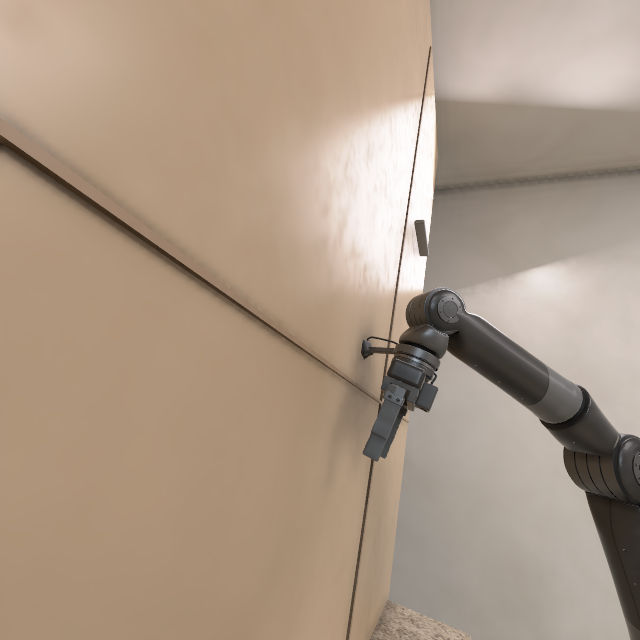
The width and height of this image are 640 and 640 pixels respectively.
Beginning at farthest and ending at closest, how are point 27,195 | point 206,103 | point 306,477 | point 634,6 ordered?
point 634,6 > point 306,477 > point 206,103 > point 27,195

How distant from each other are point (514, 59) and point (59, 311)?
1577mm

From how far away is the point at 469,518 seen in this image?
3.888 feet

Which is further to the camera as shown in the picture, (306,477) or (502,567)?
(502,567)

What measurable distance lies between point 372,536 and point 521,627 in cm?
83.4

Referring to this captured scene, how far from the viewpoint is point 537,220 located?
1.500 meters

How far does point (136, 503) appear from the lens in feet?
0.543

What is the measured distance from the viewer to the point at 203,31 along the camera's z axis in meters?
0.187

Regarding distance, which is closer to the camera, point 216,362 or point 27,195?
point 27,195

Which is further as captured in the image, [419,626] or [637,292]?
[637,292]

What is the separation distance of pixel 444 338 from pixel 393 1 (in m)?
0.616

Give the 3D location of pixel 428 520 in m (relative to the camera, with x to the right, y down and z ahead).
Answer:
(0.419, 0.774, 1.228)

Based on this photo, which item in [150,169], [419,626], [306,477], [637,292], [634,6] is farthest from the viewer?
[637,292]

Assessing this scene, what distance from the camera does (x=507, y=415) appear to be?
1260mm

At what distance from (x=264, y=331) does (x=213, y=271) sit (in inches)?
2.92

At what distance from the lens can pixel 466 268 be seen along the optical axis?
5.051 ft

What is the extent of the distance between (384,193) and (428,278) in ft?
3.534

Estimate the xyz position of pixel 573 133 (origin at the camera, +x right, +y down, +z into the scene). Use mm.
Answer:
(1060, -780, 1330)

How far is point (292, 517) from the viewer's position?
13.04 inches

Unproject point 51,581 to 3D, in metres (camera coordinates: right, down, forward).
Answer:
(-0.111, 0.108, 0.132)

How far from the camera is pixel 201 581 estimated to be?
213 mm

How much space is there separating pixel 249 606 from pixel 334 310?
0.298 m

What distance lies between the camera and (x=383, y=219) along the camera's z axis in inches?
23.85
